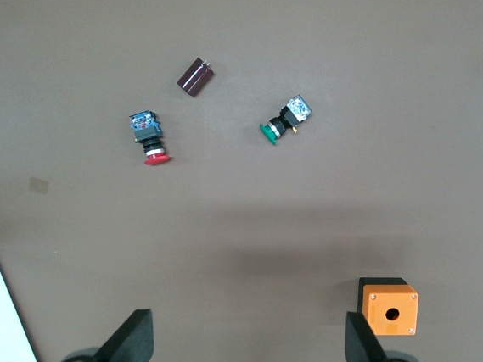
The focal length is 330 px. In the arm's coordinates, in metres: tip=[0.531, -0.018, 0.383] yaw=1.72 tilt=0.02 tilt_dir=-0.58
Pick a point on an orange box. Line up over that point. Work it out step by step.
Orange box: at (387, 301)
Spot straight below the gripper: (267, 204)
Error right in the image: about 0.186 m
Error up in the image: about -0.146 m
Image right, in the arm's axes = (cos(yaw), sin(yaw)) = (cos(1.72), sin(1.72)) = (-0.149, 0.989)
Image up, in the arm's axes = (-sin(yaw), cos(yaw)) = (-0.989, -0.149)
Move = error right * image right + error up * image up = 0.186 * (-0.149, 0.989) + (-0.146) * (-0.989, -0.149) = (0.117, 0.206) m
Goal = tip + move = (0.531, -0.018) + (0.117, 0.206) = (0.648, 0.188) m
Distance to move = sqrt(0.117^2 + 0.206^2) = 0.237 m
Lined up before moving (within 0.02 m)? 0.237 >= 0.02, so no
